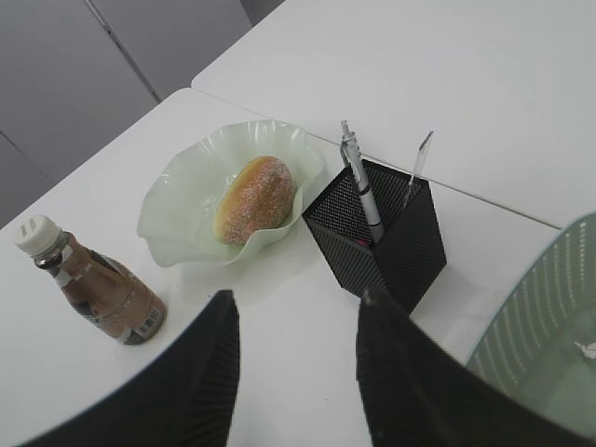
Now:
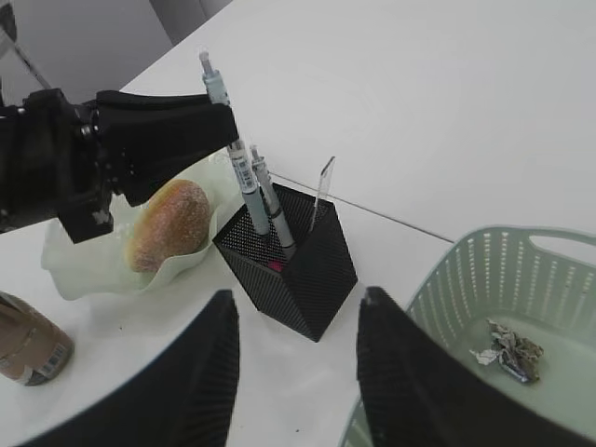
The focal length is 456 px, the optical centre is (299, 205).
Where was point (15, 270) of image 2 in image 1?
[113, 237]
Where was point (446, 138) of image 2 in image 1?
[549, 114]
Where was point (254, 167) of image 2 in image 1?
[345, 142]
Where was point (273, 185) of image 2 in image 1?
[363, 162]
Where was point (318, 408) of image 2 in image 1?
hidden
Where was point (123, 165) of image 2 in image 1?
moved
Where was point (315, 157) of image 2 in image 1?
[400, 135]
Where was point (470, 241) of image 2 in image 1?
[582, 225]
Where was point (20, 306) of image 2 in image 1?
[120, 270]
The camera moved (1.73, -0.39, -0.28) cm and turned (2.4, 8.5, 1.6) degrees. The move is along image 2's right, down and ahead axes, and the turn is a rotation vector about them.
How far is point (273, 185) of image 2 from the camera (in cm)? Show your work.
Same point in image 1: (363, 162)
Lens distortion: small
With the camera's turn undone = (363, 162) rotated by (-2.4, -8.5, -1.6) degrees = (294, 181)
Disparity in x = 294 − 273 = 21 px
Pixels from centre = 294 − 299 = -5 px
Depth = (focal length × move right − pixels from centre × move ahead) / disparity = (456 × 1.73 − (-5) × (-0.28)) / 21 = (788.88 − 1.4) / 21 = 787.48 / 21 = 37.5 cm
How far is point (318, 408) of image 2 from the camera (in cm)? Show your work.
Same point in image 1: hidden, so can't triangulate
Depth by eye ≈ 35.7 cm
